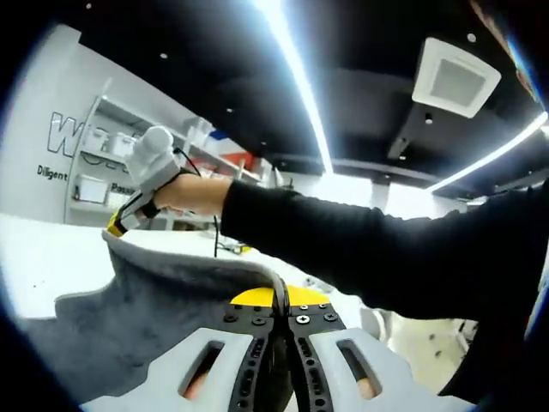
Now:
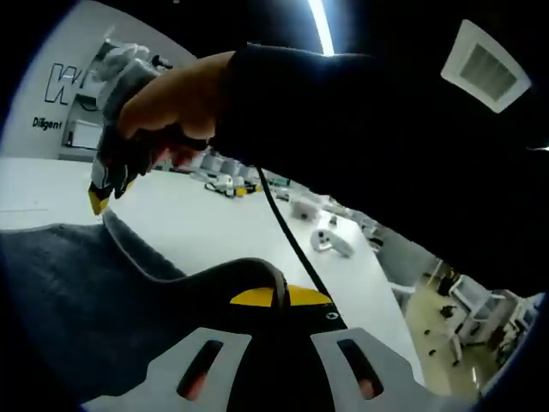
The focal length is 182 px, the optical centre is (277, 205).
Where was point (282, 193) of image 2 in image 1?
hidden
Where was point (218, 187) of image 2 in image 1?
[226, 246]
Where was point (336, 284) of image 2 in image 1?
hidden
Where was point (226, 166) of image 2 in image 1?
hidden
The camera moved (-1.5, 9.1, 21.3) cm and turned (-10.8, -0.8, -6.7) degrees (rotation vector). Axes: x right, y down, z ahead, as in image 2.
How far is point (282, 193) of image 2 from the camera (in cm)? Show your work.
Match in image 1: hidden, so can't triangulate
Depth: about 132.0 cm
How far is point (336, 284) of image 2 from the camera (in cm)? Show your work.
Match in image 1: hidden, so can't triangulate
Depth: about 28.8 cm
